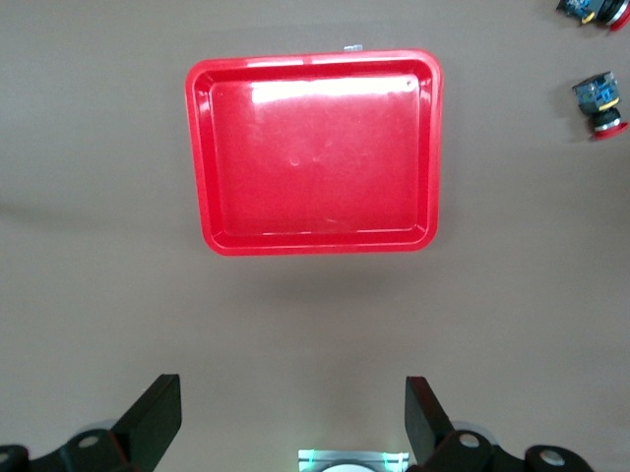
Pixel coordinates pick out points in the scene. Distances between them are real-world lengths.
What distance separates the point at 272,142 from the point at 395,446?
0.555 meters

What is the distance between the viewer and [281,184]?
0.552 meters

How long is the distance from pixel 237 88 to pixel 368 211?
9.88 inches

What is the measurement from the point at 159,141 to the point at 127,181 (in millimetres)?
80

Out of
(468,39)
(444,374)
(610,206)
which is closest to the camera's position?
(468,39)

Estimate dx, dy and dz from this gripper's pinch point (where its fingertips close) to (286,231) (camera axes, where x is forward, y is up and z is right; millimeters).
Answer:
(407, 75, -36)

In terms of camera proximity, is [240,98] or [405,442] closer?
[240,98]

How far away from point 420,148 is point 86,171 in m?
0.487

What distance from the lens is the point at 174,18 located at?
1.633ft

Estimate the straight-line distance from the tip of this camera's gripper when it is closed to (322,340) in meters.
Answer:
0.465

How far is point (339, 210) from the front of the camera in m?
0.559

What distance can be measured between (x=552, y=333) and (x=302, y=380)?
1.338 feet

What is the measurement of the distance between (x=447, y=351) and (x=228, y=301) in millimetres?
360

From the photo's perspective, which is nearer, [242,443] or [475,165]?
[475,165]

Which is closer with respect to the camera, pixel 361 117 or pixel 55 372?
pixel 361 117

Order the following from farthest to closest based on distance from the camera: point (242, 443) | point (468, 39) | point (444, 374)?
1. point (242, 443)
2. point (444, 374)
3. point (468, 39)

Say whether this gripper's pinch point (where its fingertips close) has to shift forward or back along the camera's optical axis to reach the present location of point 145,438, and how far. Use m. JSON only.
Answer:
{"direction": "back", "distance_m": 0.044}

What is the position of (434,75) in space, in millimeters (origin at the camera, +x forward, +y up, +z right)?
(480, 209, 147)

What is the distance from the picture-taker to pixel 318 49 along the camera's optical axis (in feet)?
1.646

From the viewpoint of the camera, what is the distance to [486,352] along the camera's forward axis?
2.002 feet

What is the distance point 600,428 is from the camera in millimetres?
636

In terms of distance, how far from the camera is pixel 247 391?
0.652 metres

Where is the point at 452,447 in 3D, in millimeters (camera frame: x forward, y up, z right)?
(102, -56, 36)

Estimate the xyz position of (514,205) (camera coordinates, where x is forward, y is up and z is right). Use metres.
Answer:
(0.544, 0.051, 0.281)

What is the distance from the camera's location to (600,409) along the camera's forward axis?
0.627 m

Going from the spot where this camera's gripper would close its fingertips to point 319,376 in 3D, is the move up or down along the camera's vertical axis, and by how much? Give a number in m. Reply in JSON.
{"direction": "down", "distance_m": 0.165}

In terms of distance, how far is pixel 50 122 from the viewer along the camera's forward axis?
54.3cm
